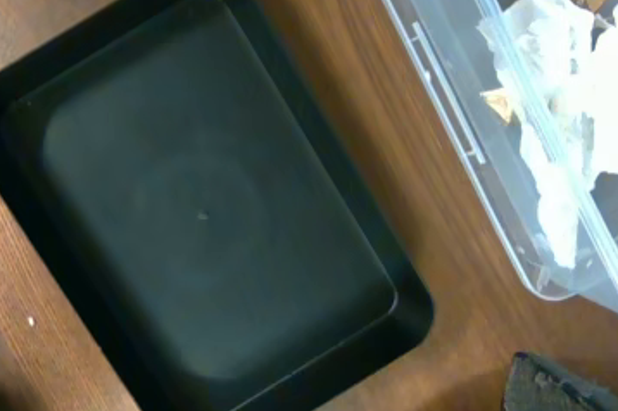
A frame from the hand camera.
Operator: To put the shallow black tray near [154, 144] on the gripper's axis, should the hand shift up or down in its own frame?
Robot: Down.
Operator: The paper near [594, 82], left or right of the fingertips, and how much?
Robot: Right by 21.6 cm.
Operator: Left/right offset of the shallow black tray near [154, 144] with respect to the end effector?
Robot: Left by 5.5 cm.
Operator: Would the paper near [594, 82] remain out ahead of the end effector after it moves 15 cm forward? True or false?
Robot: True.
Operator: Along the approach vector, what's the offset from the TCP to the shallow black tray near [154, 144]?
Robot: 27.0 cm.
